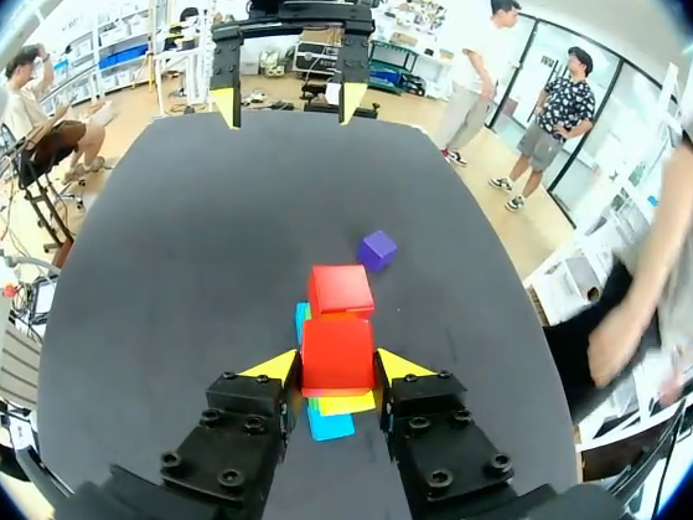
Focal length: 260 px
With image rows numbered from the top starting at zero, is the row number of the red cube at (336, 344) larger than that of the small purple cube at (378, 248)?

Yes

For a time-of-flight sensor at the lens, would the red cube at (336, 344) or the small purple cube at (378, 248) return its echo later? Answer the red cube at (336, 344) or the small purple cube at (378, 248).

The small purple cube

